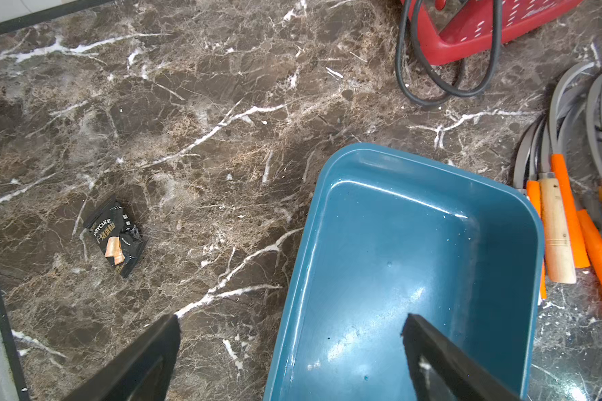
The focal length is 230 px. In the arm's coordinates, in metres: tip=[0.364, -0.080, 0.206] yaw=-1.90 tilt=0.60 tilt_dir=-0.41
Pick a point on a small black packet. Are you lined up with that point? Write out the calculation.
Small black packet: pixel (110, 225)
Going straight down, the gripper lands at: (283, 261)
Error right in the picture ≈ -0.197 m
Error up in the picture ≈ 0.042 m
Picture right, in the arm's axes = (cos(yaw), sin(yaw)) = (cos(-1.90), sin(-1.90)) = (-0.323, -0.946)
Picture up, in the arm's axes = (-sin(yaw), cos(yaw)) = (0.946, -0.323)
Move = error right × picture right + error up × picture up = -0.197 × (-0.323, -0.946) + 0.042 × (0.946, -0.323) = (0.103, 0.173) m
Goal = tip + move = (0.364, -0.080) + (0.103, 0.173) = (0.467, 0.093) m
Length of the move = √(0.103² + 0.173²) = 0.201 m
Lined up (within 0.02 m)? 0.201 ≥ 0.02, so no
